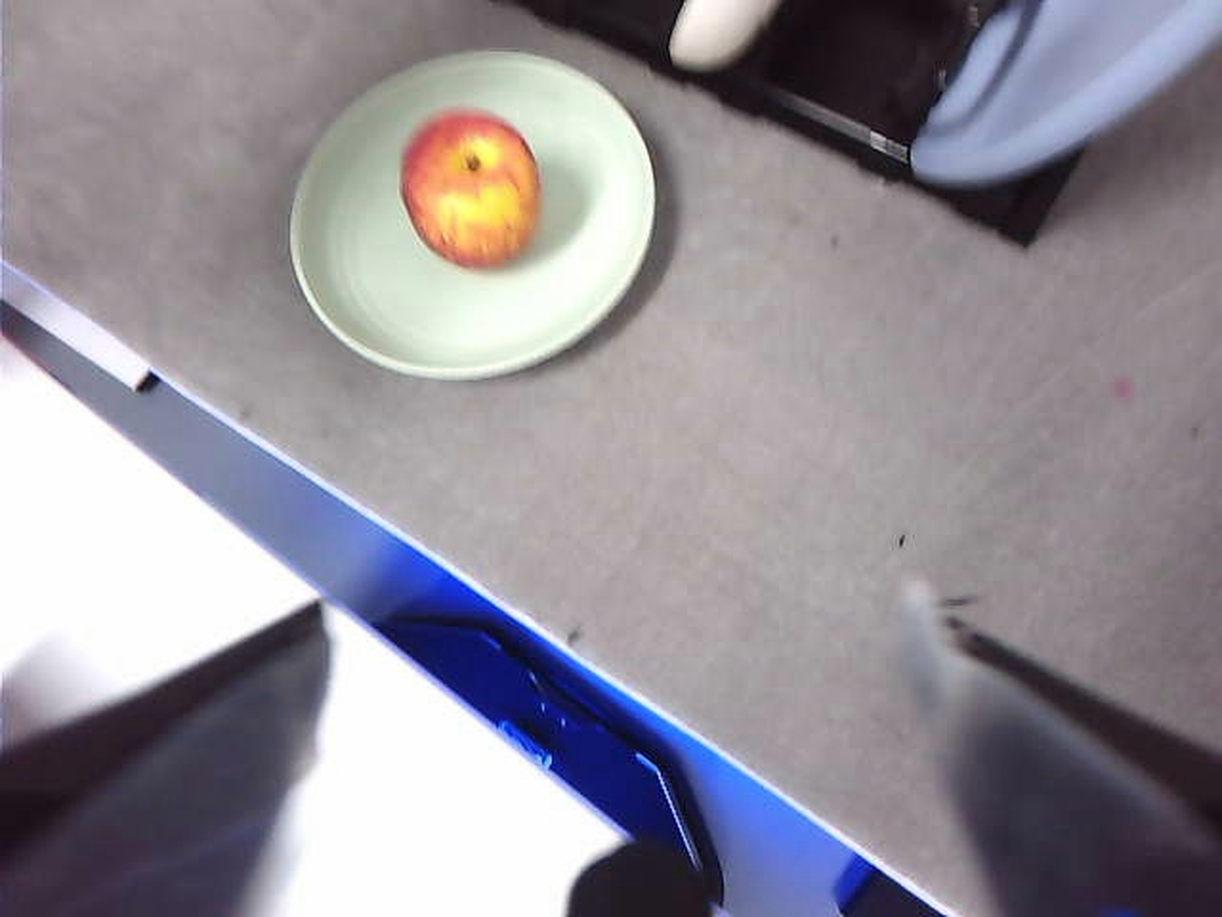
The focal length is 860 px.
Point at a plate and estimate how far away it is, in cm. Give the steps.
Location: (554, 213)
Edges: (291, 214), (653, 214)
Apparent size = 653 - 291 = 362 px
Real size ~ 19.8 cm
Depth = focal length * real size / apparent size = 860 * 19.8 / 362 = 47.0 cm
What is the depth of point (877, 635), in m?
0.400
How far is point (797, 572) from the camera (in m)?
0.412
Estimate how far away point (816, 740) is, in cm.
39.0
